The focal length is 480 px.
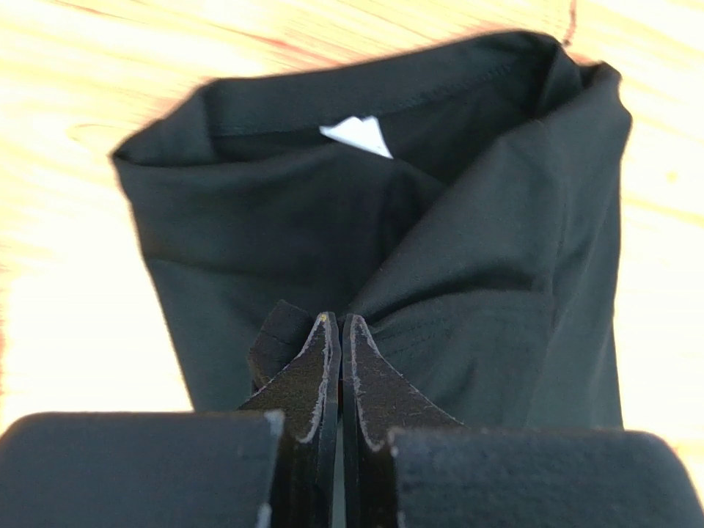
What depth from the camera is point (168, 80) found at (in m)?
0.19

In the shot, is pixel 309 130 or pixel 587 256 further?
pixel 587 256

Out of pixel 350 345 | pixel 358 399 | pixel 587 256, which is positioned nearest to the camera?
pixel 358 399

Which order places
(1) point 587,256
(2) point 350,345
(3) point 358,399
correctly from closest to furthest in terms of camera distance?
1. (3) point 358,399
2. (2) point 350,345
3. (1) point 587,256

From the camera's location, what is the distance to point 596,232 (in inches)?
9.83

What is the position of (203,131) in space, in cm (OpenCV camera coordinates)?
(-6.1, -5.4, 19.3)

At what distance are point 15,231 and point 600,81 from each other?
0.27 meters

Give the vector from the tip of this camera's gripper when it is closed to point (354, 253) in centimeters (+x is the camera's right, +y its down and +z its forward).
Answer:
(0.4, -2.5, 7.3)

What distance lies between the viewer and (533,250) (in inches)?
9.21

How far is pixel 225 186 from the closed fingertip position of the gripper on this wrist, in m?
0.09

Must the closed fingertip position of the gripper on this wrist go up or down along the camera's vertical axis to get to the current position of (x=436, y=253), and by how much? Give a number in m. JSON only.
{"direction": "up", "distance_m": 0.025}

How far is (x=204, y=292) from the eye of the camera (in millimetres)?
203

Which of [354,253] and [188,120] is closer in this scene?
[188,120]

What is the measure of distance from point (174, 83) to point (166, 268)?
0.08m

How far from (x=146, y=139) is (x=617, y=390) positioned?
28.7cm

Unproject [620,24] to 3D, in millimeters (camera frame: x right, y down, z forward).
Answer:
(139, -124, 248)

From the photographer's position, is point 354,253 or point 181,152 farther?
point 354,253

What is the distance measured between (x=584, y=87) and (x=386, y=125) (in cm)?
10.5

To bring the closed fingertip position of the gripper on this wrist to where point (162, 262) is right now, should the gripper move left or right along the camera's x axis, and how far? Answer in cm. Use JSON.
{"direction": "left", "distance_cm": 7.6}

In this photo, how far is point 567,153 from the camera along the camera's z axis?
0.23 m

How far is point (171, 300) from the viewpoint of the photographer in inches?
7.92

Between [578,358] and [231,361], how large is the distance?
187 millimetres

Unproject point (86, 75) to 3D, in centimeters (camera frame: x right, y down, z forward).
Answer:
(-10.4, -7.3, 18.3)

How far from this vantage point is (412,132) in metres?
0.22

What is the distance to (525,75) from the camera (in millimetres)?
232

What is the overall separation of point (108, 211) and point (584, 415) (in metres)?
0.27

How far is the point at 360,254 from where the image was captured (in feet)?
0.73
